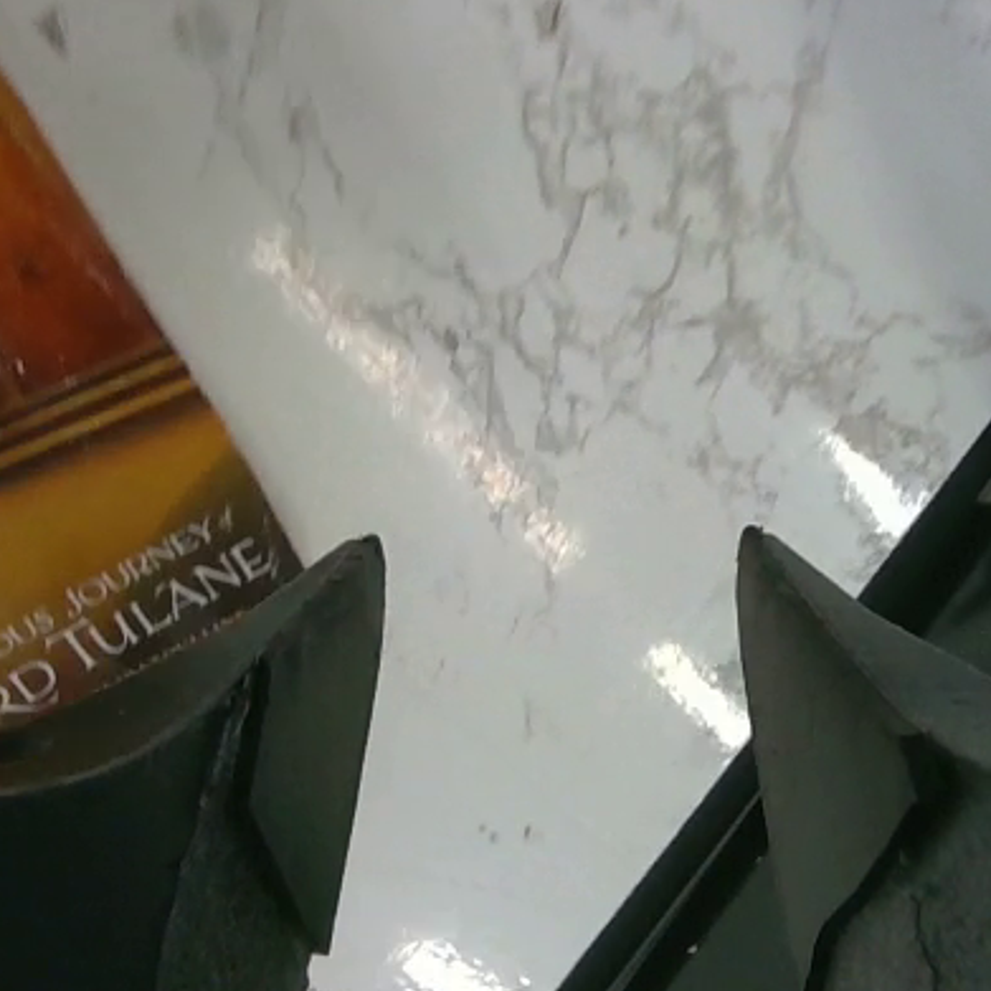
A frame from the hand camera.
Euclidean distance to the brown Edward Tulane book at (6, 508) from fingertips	13 centimeters
